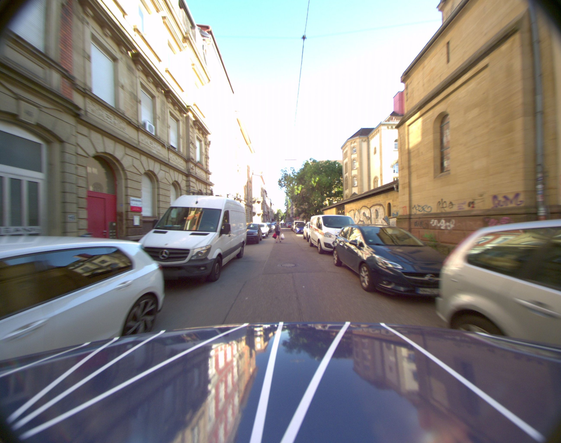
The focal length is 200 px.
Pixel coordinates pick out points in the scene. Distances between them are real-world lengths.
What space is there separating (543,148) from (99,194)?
13.6 meters

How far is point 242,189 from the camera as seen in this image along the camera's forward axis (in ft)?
97.9

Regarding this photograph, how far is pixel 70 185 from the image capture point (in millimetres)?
5423

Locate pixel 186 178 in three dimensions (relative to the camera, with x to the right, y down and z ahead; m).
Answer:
(-5.75, -2.75, 11.92)

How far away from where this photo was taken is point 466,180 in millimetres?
6696

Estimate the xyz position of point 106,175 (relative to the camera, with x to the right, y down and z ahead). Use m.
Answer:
(-6.32, -1.75, 7.11)

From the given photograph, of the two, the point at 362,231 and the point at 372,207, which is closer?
the point at 362,231

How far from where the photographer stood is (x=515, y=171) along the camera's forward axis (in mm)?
5186

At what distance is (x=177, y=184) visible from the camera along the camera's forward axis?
1102 centimetres

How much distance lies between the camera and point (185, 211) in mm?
5931

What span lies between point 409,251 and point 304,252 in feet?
21.9

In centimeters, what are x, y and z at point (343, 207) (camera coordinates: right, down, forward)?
(686, -184, 2186)

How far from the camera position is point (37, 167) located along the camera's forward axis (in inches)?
194

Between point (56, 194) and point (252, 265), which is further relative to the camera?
point (252, 265)

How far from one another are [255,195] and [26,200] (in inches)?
1905

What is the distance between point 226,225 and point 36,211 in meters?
4.59

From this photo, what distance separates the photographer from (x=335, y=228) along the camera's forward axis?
9304 mm

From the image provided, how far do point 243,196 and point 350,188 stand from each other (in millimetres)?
17010

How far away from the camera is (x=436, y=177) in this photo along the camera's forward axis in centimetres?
803

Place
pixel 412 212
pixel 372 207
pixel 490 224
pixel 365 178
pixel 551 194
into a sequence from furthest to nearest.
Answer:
pixel 365 178 > pixel 372 207 > pixel 412 212 > pixel 490 224 > pixel 551 194

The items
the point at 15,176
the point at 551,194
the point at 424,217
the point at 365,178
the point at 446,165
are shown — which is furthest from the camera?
the point at 365,178

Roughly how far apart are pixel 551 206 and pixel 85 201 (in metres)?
12.8

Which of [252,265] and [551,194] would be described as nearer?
[551,194]
